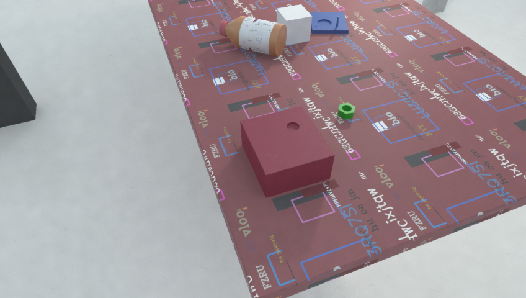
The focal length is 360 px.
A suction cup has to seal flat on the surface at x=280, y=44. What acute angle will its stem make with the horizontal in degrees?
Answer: 0°
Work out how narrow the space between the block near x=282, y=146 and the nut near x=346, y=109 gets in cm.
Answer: 7.5 centimetres
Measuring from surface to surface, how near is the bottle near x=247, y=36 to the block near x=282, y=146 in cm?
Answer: 19.6 centimetres
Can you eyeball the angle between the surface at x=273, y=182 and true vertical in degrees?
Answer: 0°
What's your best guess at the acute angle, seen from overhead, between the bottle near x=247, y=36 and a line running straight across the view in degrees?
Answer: 23°
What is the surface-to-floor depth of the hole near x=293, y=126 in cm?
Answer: 0.4 centimetres
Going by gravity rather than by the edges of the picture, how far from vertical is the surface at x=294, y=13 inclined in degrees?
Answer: 90°
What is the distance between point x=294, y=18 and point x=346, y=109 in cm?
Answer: 24.0 centimetres
